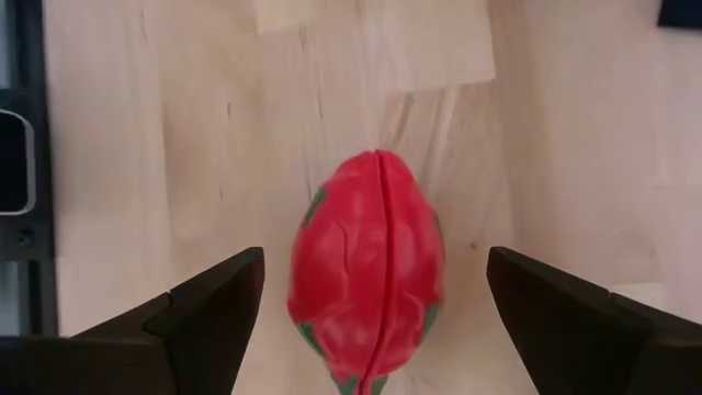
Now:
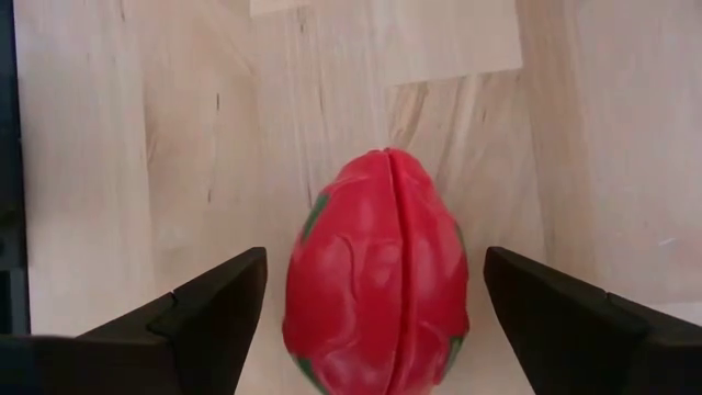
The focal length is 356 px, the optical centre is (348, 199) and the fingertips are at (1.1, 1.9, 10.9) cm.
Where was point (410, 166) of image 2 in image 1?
[396, 164]
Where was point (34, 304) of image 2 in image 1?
[62, 291]
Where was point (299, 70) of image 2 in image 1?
[301, 81]
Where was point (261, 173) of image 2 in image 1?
[267, 171]
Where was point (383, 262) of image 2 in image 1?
[371, 243]
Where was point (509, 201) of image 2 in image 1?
[484, 195]
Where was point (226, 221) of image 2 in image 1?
[236, 213]
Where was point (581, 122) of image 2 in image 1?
[546, 127]
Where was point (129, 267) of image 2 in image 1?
[149, 256]
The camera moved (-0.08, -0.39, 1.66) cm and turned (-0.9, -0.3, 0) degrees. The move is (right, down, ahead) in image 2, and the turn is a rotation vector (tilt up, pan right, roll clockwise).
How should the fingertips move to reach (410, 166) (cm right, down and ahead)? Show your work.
Match in image 1: (396, 164)
Lens distortion: small
With the camera's turn undone = (396, 164) rotated by (0.9, 0.3, 0) degrees = (398, 158)
Disparity in x = 398 − 410 = -12 px
Pixels from centre = 398 − 348 = 50 px
Depth = (focal length × move right − pixels from centre × move ahead) / disparity = (356 × (-0.08) − 50 × 1.66) / (-12) = (-28.48 − 83) / (-12) = -111.48 / (-12) = 9.3 cm
Right of the camera = (x − centre x) × depth / focal length = (410 − 348) × 9.3 / 356 = 1.6 cm
Down from the camera = (y − centre y) × depth / focal length = (166 − 199) × 9.3 / 356 = -0.9 cm
Offset = (right, down, depth) − fingertips = (1.6, -0.9, 9.3) − (1.1, 1.9, 10.9) = (0.5, -2.8, -1.6) cm
Between the fingers? no
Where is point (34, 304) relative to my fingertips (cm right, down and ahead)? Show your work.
Match in image 1: (62, 291)
Lens distortion: small
With the camera's turn undone = (62, 291) rotated by (0.9, 0.3, 0) degrees = (66, 285)
Disparity in x = 66 − 34 = 32 px
Pixels from centre = 66 − 348 = -282 px
Depth = (focal length × move right − pixels from centre × move ahead) / disparity = (356 × (-0.08) − (-282) × 1.66) / 32 = (-28.48 − (-468.12)) / 32 = 439.64 / 32 = 13.7 cm
Right of the camera ≈ -12.3 cm
Down from the camera ≈ 4.1 cm
Offset = (right, down, depth) − fingertips = (-12.3, 4.1, 13.7) − (1.1, 1.9, 10.9) = (-13.4, 2.2, 2.8) cm
Between the fingers? no
